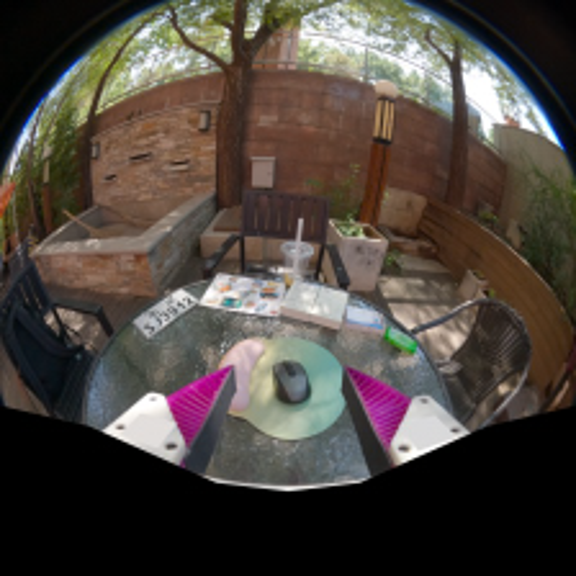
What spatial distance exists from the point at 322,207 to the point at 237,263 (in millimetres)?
1306

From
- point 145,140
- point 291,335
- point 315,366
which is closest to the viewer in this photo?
point 315,366

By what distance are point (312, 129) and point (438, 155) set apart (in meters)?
2.231

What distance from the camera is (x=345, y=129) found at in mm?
2618

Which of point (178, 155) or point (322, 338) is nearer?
point (322, 338)

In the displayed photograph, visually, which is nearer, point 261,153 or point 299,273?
point 299,273

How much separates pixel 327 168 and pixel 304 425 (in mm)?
3365

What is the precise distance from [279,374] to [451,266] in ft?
10.420

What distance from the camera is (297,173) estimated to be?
302.3 cm

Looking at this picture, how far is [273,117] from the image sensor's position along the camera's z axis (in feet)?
8.213

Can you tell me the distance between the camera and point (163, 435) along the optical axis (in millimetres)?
65

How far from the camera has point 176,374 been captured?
14.90 inches

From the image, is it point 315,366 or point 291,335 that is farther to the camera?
point 291,335

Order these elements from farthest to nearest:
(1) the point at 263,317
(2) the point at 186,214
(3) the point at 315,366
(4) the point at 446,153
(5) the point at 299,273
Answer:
(4) the point at 446,153, (2) the point at 186,214, (5) the point at 299,273, (1) the point at 263,317, (3) the point at 315,366

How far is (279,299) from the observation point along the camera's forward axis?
602 mm

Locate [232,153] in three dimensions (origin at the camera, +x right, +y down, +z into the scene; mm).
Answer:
(-739, -1786, 2546)

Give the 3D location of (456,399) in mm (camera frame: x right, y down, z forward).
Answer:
(747, 500, 678)

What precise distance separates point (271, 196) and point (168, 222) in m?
1.245

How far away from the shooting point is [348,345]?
483 millimetres

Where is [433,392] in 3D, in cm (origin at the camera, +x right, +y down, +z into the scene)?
(31.6, 22.8, 37.2)

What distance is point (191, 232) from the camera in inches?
87.93

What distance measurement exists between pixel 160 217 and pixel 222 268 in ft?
6.282

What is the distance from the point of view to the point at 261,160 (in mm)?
2764
